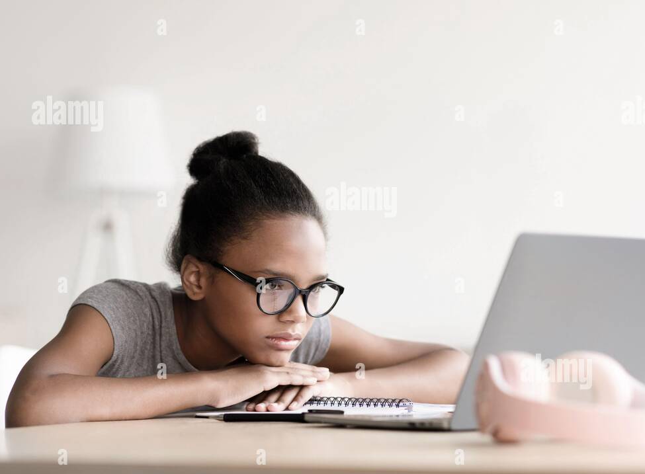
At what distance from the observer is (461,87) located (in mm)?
3200

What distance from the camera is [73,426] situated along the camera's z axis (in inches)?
39.4

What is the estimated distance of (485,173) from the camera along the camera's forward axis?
3167 millimetres

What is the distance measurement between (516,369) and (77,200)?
113 inches

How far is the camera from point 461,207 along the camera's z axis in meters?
3.18

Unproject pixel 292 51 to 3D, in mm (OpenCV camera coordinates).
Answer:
(-107, -657, 3292)

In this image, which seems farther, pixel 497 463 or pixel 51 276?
pixel 51 276

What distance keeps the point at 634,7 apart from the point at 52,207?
2.16 metres

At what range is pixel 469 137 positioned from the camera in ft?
10.4

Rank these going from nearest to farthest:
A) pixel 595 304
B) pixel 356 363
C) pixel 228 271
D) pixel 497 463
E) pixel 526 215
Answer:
pixel 497 463 → pixel 595 304 → pixel 228 271 → pixel 356 363 → pixel 526 215

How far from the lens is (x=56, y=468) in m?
0.66

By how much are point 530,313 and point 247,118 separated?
2.53 metres

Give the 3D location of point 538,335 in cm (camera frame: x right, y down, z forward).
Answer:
(20, 9, 87)

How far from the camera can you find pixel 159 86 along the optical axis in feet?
11.0

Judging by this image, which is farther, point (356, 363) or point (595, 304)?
point (356, 363)

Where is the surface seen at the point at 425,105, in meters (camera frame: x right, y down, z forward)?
(0.36, -0.46, 3.21)

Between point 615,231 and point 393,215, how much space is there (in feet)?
2.47

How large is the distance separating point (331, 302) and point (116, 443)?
8.11ft

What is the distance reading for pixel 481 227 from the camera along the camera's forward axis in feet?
10.4

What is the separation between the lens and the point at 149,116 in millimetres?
3076

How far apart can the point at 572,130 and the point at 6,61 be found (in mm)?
2039

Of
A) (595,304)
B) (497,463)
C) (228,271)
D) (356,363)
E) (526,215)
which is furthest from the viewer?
(526,215)

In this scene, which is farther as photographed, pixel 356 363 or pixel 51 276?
pixel 51 276
